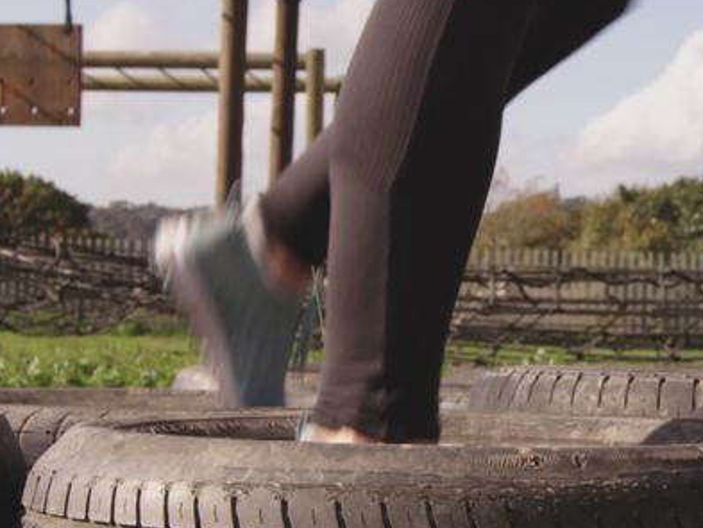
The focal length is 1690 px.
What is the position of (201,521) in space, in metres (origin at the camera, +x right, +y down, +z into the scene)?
(-0.17, 0.30, 1.99)

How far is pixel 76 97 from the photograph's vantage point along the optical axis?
1162cm

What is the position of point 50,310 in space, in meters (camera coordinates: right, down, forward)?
(-1.57, 0.25, 9.22)

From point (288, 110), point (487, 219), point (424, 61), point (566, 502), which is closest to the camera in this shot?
point (566, 502)

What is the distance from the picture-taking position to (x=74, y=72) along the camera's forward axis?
1160 cm

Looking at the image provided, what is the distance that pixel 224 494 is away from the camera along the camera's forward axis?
1.98 meters

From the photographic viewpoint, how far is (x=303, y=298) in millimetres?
2906

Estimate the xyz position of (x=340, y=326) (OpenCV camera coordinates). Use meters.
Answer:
(-0.01, 0.08, 2.27)

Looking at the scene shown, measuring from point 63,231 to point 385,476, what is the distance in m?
26.5

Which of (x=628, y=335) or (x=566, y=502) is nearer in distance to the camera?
(x=566, y=502)

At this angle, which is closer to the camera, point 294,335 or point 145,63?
point 294,335

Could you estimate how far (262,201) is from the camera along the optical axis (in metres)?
2.76

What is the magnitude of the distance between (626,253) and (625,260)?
1700 millimetres

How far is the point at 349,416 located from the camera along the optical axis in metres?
2.25

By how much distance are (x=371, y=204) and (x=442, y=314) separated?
180mm

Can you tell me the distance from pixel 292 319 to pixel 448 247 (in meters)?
0.74

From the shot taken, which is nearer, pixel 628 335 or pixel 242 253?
pixel 242 253

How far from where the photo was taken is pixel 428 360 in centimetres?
228

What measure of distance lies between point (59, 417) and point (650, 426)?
1.20 meters

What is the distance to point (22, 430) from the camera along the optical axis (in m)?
3.21

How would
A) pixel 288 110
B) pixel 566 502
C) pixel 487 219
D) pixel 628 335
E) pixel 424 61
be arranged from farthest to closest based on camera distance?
pixel 487 219 → pixel 288 110 → pixel 628 335 → pixel 424 61 → pixel 566 502

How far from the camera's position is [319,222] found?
2690mm

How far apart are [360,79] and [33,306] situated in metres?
6.42
